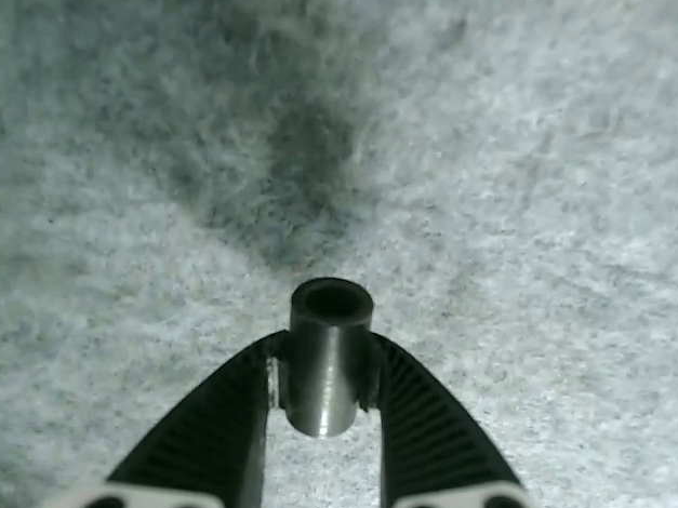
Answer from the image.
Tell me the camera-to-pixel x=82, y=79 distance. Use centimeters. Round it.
Roughly 12 centimetres.
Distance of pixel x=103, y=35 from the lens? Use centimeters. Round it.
Roughly 12 centimetres.
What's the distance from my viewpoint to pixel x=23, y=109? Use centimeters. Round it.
Roughly 13 centimetres.
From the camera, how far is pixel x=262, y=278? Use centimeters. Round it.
Roughly 14 centimetres.
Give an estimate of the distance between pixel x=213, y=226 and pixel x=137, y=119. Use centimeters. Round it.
Roughly 3 centimetres.
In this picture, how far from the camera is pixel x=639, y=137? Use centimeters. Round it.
Roughly 12 centimetres.
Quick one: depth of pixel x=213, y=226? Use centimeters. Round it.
Roughly 14 centimetres.
